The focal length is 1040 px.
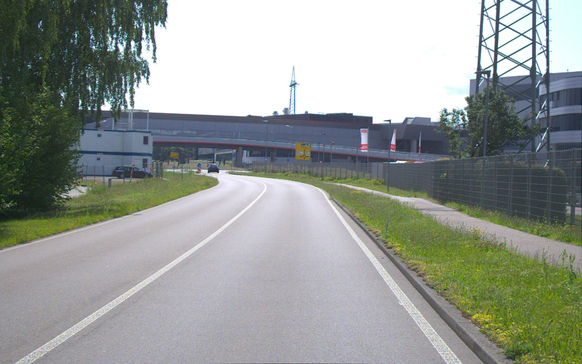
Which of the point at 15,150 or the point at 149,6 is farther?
the point at 149,6

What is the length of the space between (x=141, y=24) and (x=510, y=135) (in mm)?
19141

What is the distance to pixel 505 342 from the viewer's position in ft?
27.1

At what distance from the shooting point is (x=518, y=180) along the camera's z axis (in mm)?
30599

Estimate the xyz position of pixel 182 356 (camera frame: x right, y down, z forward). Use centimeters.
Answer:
(-85, 142, 831)

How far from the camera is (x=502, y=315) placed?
9368 millimetres

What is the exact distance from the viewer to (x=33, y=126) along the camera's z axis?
1027 inches

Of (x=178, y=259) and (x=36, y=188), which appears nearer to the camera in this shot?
(x=178, y=259)

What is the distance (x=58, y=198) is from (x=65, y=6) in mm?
7927

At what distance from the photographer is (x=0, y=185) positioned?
23.3 meters

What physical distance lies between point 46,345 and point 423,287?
5465 mm

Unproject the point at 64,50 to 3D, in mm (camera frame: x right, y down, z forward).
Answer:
(-7493, -4231, 34703)

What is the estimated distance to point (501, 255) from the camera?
50.6 feet

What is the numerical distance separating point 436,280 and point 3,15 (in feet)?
67.2

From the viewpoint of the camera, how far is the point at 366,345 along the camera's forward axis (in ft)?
28.9

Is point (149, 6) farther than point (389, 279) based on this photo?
Yes

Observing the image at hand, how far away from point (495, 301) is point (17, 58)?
72.9 feet

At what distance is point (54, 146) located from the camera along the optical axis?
30576 millimetres

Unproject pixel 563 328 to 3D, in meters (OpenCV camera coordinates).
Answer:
(2.34, 1.27, 8.86)

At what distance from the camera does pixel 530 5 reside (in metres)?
63.7

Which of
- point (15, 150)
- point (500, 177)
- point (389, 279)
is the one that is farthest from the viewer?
point (500, 177)

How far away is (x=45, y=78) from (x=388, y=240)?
2029 cm

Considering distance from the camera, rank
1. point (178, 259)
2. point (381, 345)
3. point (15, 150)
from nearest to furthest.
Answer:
point (381, 345) → point (178, 259) → point (15, 150)
